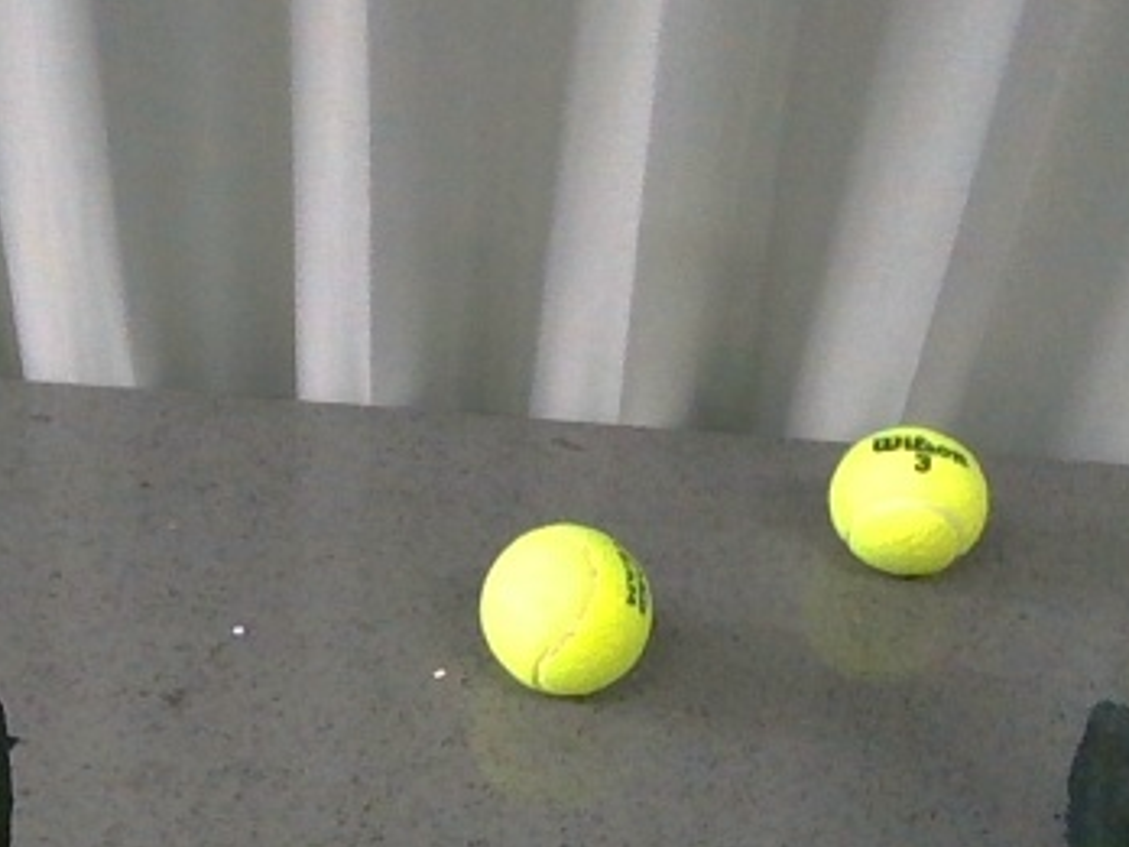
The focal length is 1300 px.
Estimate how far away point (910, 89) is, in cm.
61.4
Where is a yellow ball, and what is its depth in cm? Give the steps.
Pixel: (906, 488)
Edges: (832, 501), (987, 501)
Span in the image = 987 - 832 = 155 px
Real span ≈ 6.7 cm
Distance from the camera = focal length * real span / span in the image = 1300 * 6.7 / 155 = 56.2 cm
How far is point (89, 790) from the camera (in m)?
0.463
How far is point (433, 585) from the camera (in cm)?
58.1
